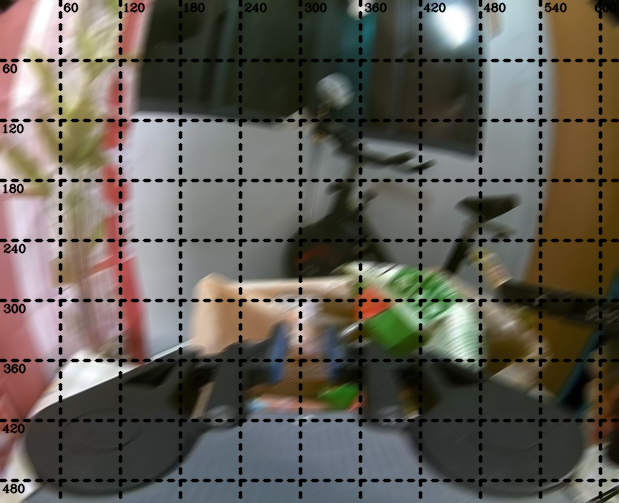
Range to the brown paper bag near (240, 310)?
0.28 m.
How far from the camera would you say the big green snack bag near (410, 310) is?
0.21 m.
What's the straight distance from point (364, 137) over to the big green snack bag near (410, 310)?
1.53 m.
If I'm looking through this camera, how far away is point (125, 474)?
0.04 m.
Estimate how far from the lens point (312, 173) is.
1.63 m.
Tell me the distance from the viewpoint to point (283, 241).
1.59 m.
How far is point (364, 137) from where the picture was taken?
1.52 m.
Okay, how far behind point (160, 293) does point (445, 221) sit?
0.21 m.
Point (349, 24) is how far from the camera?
1.45 m.
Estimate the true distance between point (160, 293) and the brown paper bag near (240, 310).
0.91 m.
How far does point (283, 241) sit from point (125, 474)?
1.56 m.
